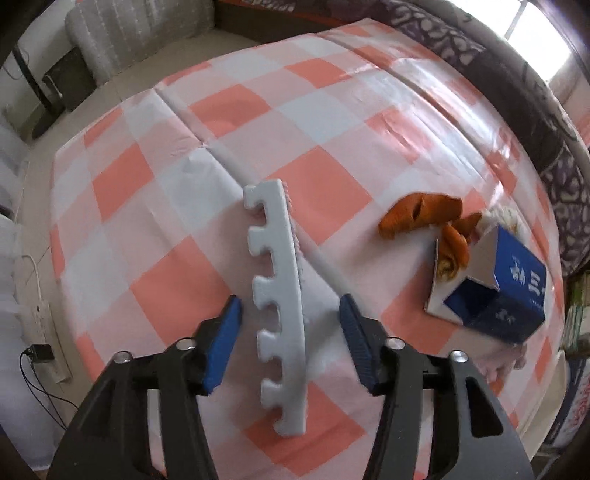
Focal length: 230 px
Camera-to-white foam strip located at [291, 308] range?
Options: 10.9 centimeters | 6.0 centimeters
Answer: 10.9 centimeters
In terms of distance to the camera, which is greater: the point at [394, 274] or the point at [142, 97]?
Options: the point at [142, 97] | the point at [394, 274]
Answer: the point at [142, 97]
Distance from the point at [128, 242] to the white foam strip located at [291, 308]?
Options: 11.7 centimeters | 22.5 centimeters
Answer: 11.7 centimeters
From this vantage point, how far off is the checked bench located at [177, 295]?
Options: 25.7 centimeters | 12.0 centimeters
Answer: 12.0 centimeters
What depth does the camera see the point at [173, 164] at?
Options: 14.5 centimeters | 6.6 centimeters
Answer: 14.5 centimeters
